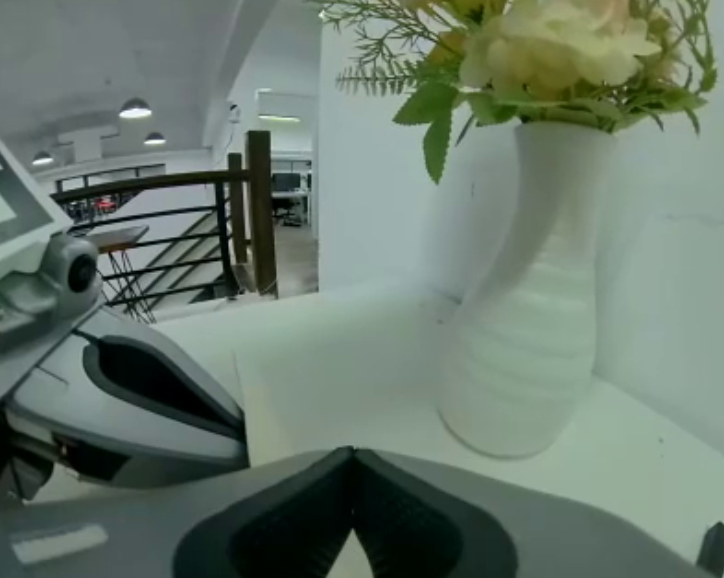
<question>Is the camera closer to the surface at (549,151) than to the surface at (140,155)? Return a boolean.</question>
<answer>true</answer>
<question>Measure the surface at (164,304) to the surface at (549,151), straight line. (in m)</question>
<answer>2.604</answer>
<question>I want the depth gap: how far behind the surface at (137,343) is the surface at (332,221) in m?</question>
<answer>0.614</answer>
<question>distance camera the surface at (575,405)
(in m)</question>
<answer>0.136</answer>
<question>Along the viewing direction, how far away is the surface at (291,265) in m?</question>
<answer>3.124</answer>
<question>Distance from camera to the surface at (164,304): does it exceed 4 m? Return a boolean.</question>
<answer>false</answer>
